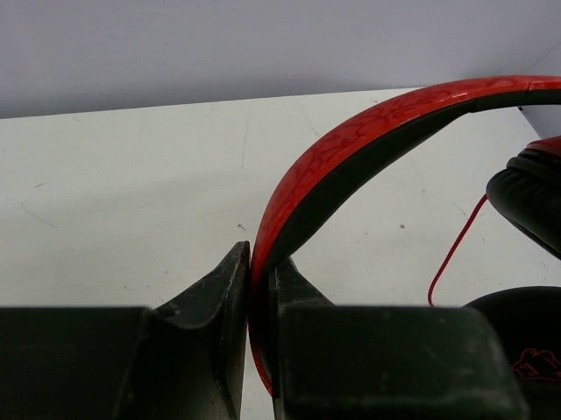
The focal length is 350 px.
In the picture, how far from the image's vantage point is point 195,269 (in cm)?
33.2

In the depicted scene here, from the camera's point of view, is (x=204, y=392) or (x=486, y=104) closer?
(x=204, y=392)

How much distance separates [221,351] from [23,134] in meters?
0.38

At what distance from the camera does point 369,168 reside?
0.10 meters

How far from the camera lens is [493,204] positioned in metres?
0.13

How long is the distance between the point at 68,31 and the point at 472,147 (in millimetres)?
551

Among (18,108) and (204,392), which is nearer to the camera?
(204,392)

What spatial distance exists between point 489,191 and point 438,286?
311mm

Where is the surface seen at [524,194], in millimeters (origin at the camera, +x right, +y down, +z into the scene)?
(88, -7, 120)

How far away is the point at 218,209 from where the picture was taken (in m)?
0.37

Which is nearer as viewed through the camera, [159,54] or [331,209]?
[331,209]

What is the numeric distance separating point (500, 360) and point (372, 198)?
0.42m

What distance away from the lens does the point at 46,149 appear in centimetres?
33.9

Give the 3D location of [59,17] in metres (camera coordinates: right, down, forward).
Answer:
(-0.180, -0.164, 0.285)

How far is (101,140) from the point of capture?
36.0 centimetres

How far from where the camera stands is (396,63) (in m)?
0.50

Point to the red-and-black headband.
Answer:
(351, 140)

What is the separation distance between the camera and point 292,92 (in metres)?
0.48
